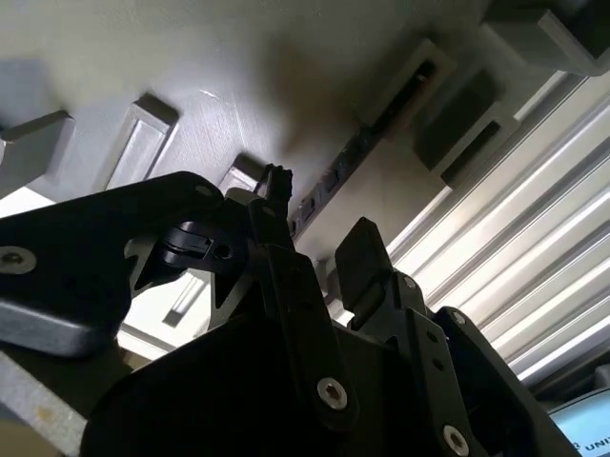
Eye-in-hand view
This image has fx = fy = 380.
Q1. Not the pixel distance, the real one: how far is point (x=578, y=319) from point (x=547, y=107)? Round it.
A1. Around 0.14m, point to point.

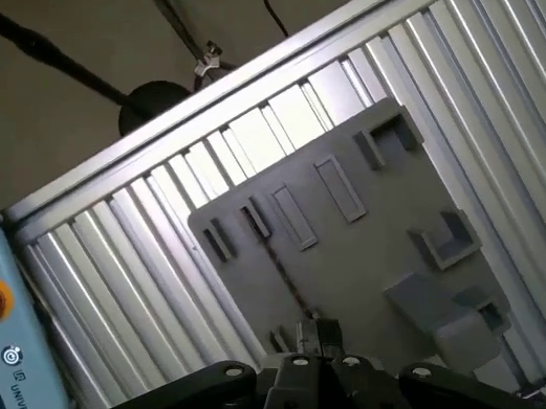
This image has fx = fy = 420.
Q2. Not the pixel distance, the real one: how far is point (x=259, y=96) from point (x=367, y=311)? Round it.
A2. Around 0.21m, point to point.

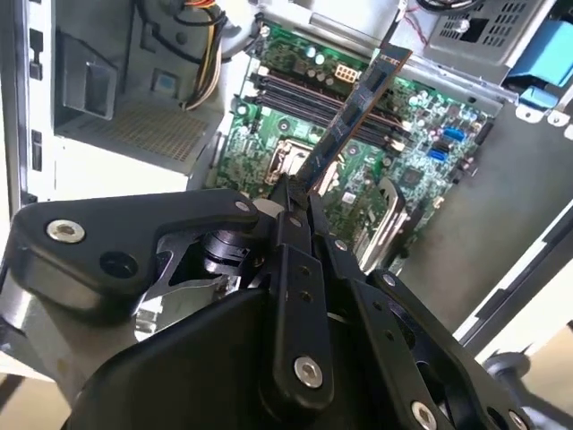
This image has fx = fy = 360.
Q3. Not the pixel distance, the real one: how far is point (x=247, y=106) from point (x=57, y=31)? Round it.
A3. Around 0.18m, point to point.

